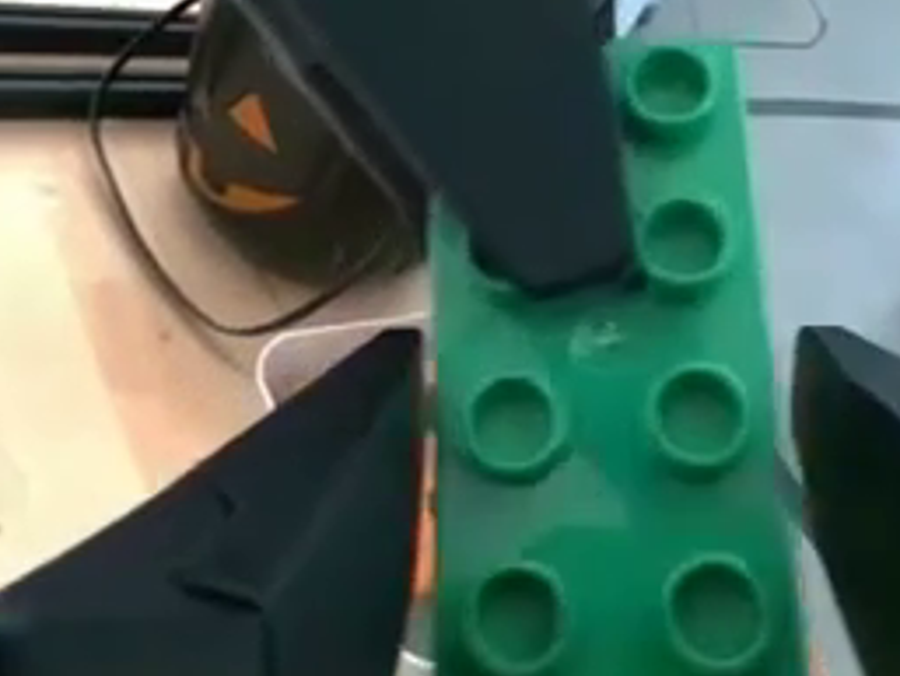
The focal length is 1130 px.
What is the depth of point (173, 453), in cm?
45.3
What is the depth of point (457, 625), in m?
0.091
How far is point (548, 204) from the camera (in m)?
0.098
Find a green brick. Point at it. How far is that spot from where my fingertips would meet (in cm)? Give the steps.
Where the fingertips would meet: at (609, 370), depth: about 10.9 cm
Green brick: at (621, 614), depth: about 9.0 cm
Ahead = object depth - fingertip depth = 9.0 - 10.9 = -1.9 cm
Right of the fingertips: about -0.1 cm
Down from the fingertips: about 1.6 cm
Straight-line distance = sqrt(ahead^2 + right^2 + down^2) = sqrt((-1.9)^2 + (-0.1)^2 + 1.6^2) = 2.5 cm
